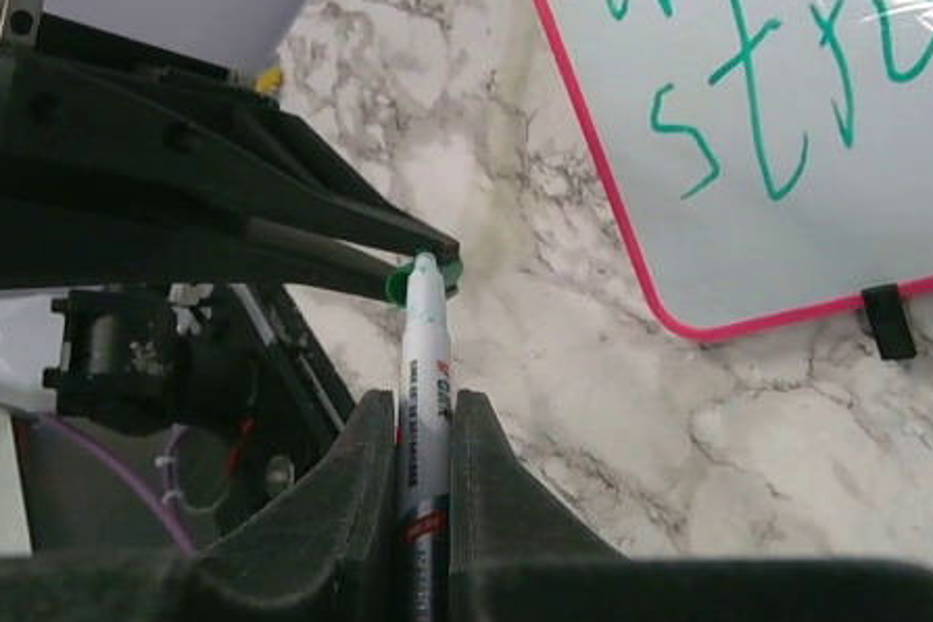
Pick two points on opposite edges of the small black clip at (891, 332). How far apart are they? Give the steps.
Physical span ~ 3.0 cm
Endpoints: (879, 286), (898, 359)
Apparent span = sqrt((898 - 879)**2 + (359 - 286)**2) = 75 px
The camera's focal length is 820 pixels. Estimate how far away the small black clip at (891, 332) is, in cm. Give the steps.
Distance = focal length * physical span / apparent span = 820 * 3.0 / 75 = 32.8 cm
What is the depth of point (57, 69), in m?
0.188
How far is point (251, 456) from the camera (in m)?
0.589
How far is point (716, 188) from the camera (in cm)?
34.5
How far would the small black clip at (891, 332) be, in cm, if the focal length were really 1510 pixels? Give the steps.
Distance = focal length * physical span / apparent span = 1510 * 3.0 / 75 = 60.4 cm
